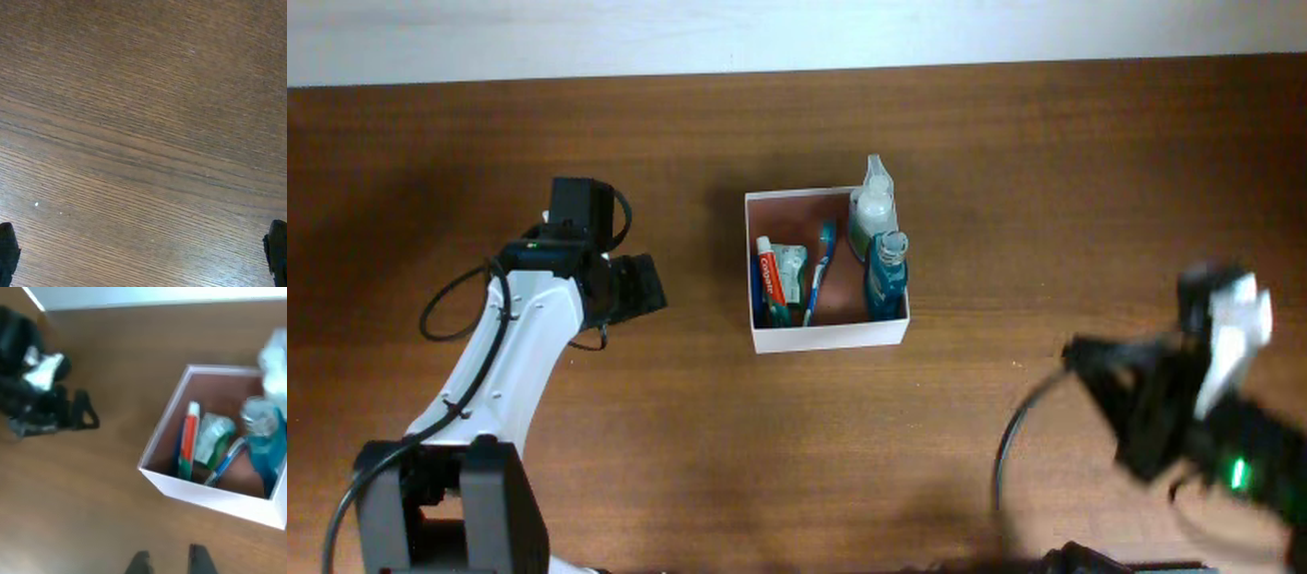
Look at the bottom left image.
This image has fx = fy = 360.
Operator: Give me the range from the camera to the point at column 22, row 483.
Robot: 0.744 m
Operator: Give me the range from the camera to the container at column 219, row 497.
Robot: 0.448 m
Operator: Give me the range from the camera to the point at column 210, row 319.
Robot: 0.767 m
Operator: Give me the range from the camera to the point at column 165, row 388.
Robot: 0.704 m
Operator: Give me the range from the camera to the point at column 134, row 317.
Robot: 0.912 m
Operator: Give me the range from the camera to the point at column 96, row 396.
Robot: 0.793 m
